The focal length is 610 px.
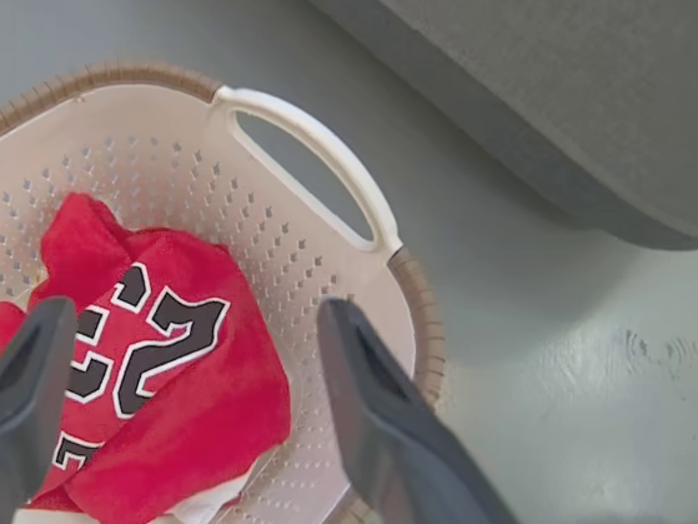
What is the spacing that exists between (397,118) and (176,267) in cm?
25.6

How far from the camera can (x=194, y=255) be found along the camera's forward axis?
30.3cm

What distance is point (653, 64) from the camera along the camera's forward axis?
1.054ft

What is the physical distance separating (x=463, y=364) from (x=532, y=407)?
5.2cm

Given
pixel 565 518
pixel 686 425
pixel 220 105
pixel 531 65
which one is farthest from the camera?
pixel 686 425

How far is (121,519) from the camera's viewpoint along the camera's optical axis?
0.280 meters

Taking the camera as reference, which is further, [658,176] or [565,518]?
[565,518]

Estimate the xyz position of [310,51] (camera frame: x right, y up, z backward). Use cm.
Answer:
(-3.0, 16.1, -48.5)

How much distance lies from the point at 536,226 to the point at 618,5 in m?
0.209

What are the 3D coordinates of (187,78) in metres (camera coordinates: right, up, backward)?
(-0.069, 0.081, -0.263)

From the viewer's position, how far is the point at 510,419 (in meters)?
0.434

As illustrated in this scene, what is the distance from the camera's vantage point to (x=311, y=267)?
30.0 centimetres

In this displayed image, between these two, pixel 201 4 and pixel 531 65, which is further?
pixel 201 4

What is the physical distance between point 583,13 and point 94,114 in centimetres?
23.1

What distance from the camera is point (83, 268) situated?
0.287m

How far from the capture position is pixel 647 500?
448mm

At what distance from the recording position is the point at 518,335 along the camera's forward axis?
1.512 ft

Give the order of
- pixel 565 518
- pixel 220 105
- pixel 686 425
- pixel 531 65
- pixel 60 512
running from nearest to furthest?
pixel 220 105
pixel 60 512
pixel 531 65
pixel 565 518
pixel 686 425

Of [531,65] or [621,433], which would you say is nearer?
[531,65]

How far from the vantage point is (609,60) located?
1.081 feet

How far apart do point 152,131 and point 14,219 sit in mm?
90

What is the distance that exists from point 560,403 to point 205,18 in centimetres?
37.3

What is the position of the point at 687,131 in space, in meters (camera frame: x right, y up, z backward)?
(0.155, 0.061, -0.340)
